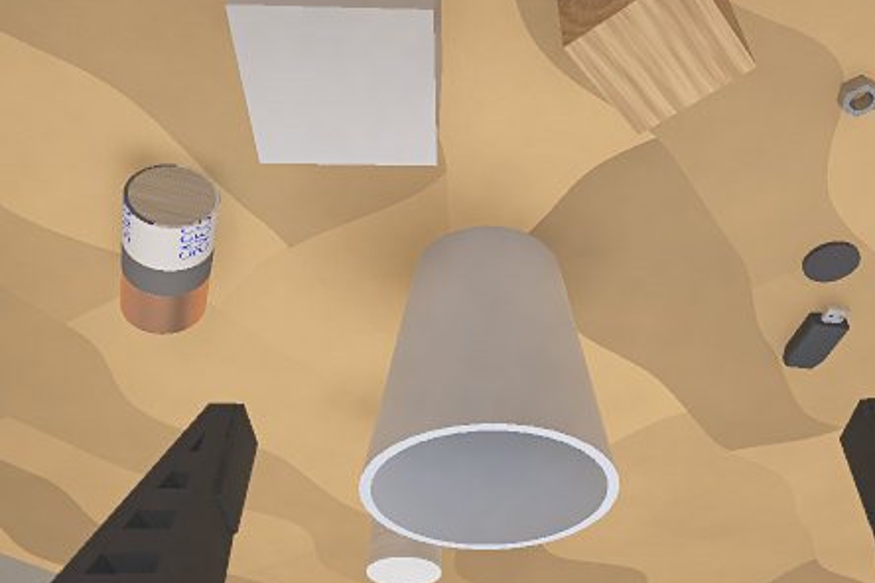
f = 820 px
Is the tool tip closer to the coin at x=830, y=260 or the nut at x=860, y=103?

The nut.

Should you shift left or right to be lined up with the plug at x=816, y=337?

Right.

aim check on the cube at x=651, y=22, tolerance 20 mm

No.

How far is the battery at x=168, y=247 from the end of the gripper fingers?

~145 mm.

